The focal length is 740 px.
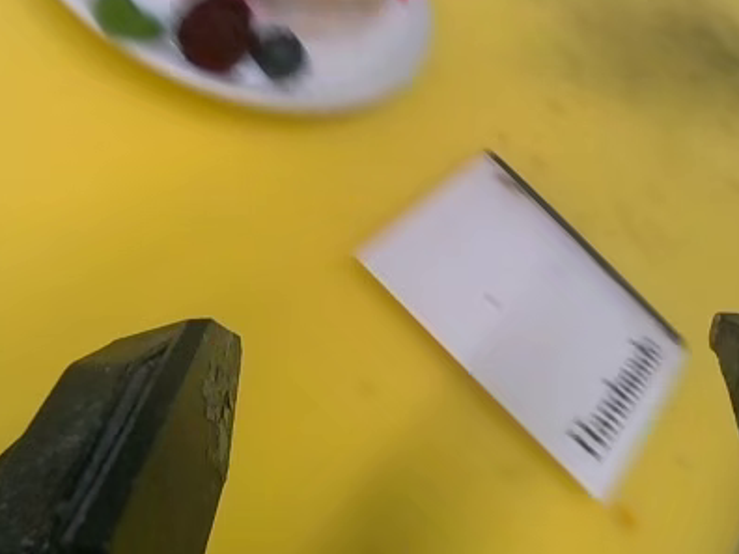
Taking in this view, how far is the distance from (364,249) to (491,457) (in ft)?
0.201

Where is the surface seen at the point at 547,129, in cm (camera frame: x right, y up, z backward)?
(6.3, 5.2, -25.7)

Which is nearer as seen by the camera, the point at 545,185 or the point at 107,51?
the point at 107,51

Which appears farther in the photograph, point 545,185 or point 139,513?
point 545,185

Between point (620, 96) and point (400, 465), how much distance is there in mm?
194

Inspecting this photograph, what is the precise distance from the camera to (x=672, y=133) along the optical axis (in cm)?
29.1

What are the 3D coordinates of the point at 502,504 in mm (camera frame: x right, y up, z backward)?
(31, -53, -170)

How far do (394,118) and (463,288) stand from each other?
0.063 m

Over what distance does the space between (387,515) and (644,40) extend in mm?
260

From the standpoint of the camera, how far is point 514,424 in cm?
18.3

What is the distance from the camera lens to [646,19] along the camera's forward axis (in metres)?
0.336

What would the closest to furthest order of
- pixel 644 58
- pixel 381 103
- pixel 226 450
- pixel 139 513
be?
pixel 139 513, pixel 226 450, pixel 381 103, pixel 644 58

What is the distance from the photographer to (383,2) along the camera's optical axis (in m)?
0.215

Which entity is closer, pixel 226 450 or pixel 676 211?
pixel 226 450

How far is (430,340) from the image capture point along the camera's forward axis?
0.609 feet

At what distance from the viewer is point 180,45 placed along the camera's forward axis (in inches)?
7.15

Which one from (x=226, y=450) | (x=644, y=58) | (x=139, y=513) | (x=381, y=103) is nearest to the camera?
(x=139, y=513)

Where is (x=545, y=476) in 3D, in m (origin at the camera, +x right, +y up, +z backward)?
(0.044, -0.050, -0.179)

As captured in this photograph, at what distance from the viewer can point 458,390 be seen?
181 mm

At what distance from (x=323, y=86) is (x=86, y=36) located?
0.205ft

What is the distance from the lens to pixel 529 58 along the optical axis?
277 millimetres

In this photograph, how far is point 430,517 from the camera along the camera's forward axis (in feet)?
0.527

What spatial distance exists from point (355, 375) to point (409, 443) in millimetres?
20
